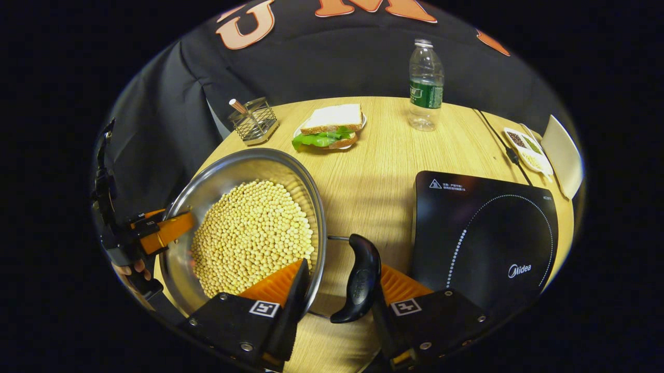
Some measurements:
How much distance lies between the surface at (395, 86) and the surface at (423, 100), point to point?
250 millimetres

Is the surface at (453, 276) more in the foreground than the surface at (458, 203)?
Yes

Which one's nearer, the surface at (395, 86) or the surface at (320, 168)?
The surface at (320, 168)

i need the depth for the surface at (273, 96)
530 millimetres

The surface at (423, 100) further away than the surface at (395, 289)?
Yes

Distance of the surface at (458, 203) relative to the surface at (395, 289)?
115 millimetres

